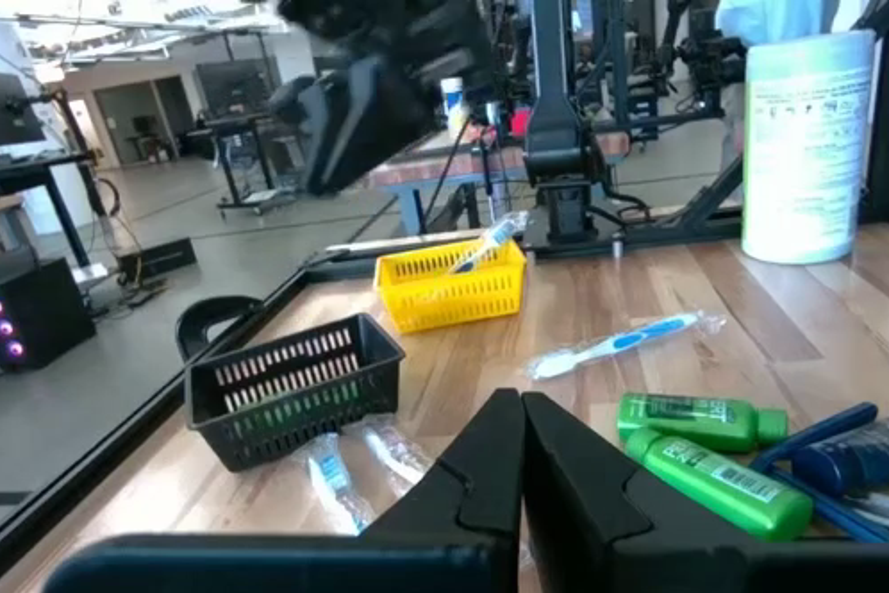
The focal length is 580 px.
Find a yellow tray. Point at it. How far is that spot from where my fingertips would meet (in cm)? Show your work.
Where the fingertips would meet: pixel (519, 428), depth ≈ 11.0 cm
Yellow tray: pixel (432, 300), depth ≈ 57.9 cm
Forward = object depth - fingertip depth = 57.9 - 11.0 = 46.9 cm
Right of the fingertips ≈ -4.3 cm
Down from the fingertips ≈ -4.6 cm
Distance = √(forward² + right² + down²) = √(46.9² + (-4.3)² + (-4.6)²) = 47.3 cm
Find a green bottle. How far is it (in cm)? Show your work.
Pixel: (757, 502)
Edges: (625, 443), (805, 526)
Size in the image = √((805 - 625)² + (526 - 443)²) = 198 px
Real size ≈ 10.2 cm
Depth = focal length · real size / size in the image = 580 · 10.2 / 198 = 29.9 cm
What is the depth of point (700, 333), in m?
0.50
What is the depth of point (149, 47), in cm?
437.0
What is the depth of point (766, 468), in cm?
31.6
